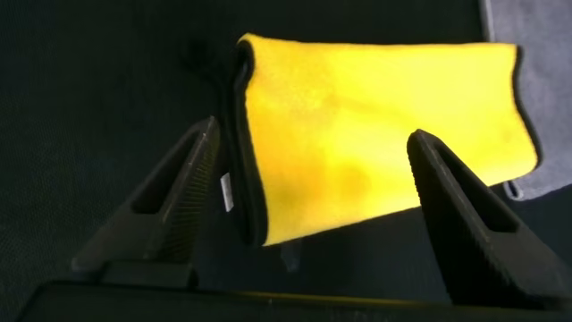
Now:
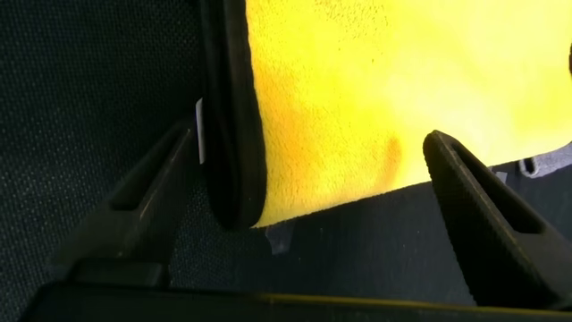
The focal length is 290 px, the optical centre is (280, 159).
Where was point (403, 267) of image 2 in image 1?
[404, 285]
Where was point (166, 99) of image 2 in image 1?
[212, 175]
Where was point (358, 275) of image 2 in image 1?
[362, 290]
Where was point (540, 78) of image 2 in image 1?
[485, 122]
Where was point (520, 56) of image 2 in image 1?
[461, 110]
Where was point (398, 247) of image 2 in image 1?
[394, 267]
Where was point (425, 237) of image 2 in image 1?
[420, 258]
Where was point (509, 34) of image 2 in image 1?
[446, 97]
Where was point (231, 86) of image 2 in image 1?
[245, 165]
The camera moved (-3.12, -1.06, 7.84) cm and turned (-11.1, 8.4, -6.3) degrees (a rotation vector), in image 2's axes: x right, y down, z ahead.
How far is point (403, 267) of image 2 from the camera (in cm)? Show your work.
Same point in image 1: (404, 285)
Lens distortion: small
With the camera's turn undone = (404, 285) rotated by (11.1, -8.4, 6.3) degrees = (340, 228)
Disparity in x = 340 − 403 = -63 px
Pixels from centre = 340 − 280 = 60 px
Depth = (focal length × move right − pixels from centre × move ahead) / disparity = (290 × (-3.12) − 60 × 7.84) / (-63) = (-904.8 − 470.4) / (-63) = -1375.2 / (-63) = 21.8 cm
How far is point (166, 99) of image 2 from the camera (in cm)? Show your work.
Same point in image 1: (212, 175)
Lens distortion: small
With the camera's turn undone = (212, 175) rotated by (11.1, -8.4, 6.3) degrees = (166, 107)
Disparity in y = 107 − 99 = 8 px, too small to triangulate
Estimated depth ≈ 11.5 cm
